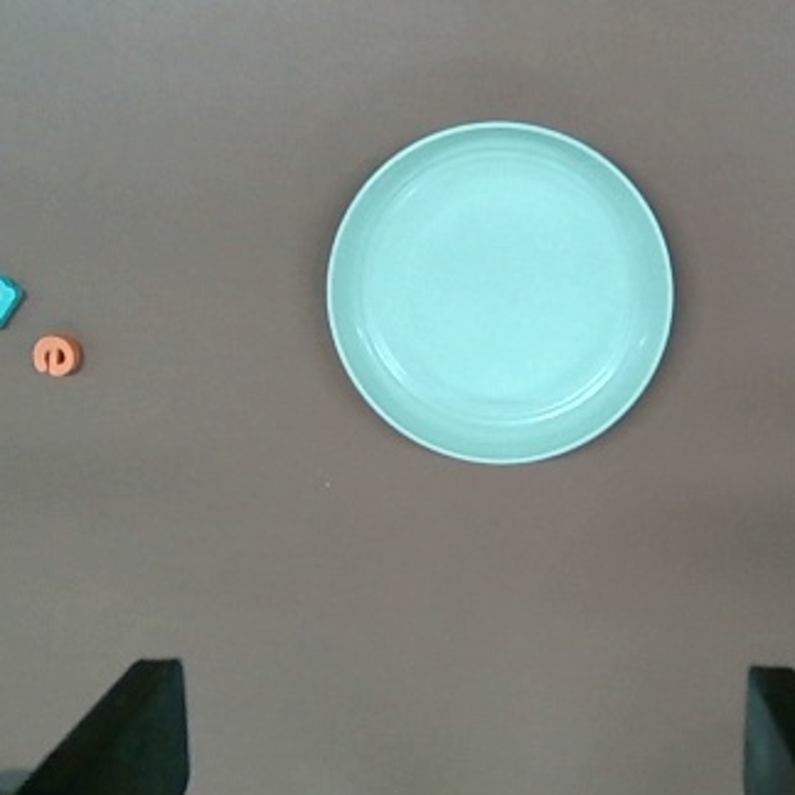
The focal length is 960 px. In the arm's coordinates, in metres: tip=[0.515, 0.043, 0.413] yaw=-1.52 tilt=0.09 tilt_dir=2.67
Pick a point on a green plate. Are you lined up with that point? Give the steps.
Green plate: pixel (500, 289)
Going straight down, the gripper lands at: (544, 306)
Gap right in the picture ≈ -0.025 m
Gap up in the picture ≈ 0.011 m
Picture right, in the arm's axes = (cos(yaw), sin(yaw)) = (cos(-1.52), sin(-1.52)) = (0.051, -0.999)
Picture up, in the arm's axes = (-sin(yaw), cos(yaw)) = (0.999, 0.051)
Move = gap right × picture right + gap up × picture up = -0.025 × (0.051, -0.999) + 0.011 × (0.999, 0.051) = (0.010, 0.026) m
Target = tip + move = (0.515, 0.043) + (0.010, 0.026) = (0.525, 0.069) m
Distance to move = √(0.010² + 0.026²) = 0.028 m
Lined up (within 0.02 m)? 0.028 ≥ 0.02, so no
